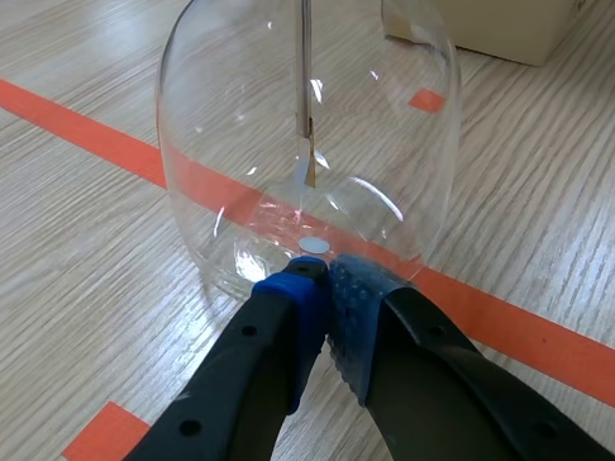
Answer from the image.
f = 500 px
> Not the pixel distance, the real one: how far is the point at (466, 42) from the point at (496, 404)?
10.5 inches
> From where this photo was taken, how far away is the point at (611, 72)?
10.7 inches
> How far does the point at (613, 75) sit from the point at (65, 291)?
11.3 inches
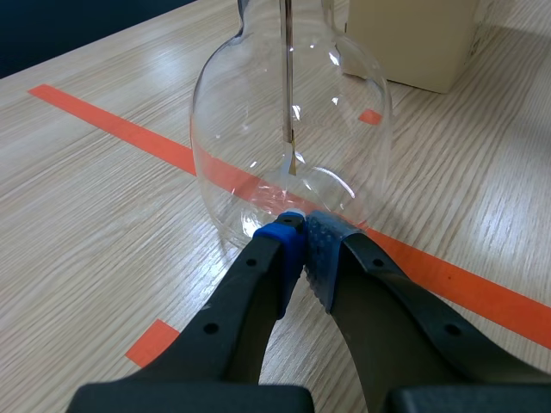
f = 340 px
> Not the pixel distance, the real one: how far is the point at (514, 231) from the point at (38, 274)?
10.0 inches
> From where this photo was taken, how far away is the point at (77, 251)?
7.5 inches
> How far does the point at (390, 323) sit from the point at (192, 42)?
16.4 inches
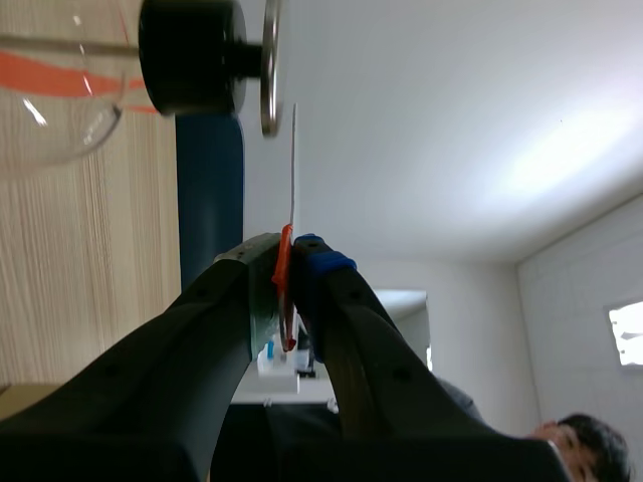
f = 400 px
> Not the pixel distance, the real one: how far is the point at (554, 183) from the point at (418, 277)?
49.6 inches
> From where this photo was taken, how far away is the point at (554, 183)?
72.4 inches
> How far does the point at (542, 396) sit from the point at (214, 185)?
109.5 inches
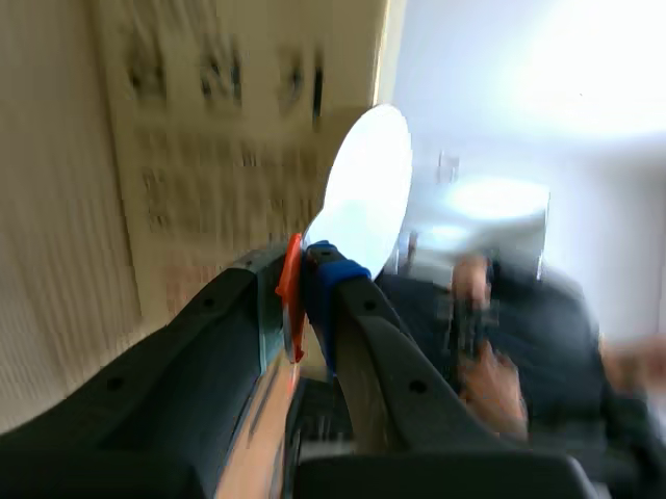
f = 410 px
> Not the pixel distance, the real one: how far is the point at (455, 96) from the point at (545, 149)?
31.0 inches
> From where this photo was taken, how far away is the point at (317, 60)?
5.1 inches
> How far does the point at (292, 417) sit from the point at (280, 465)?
3.2 inches
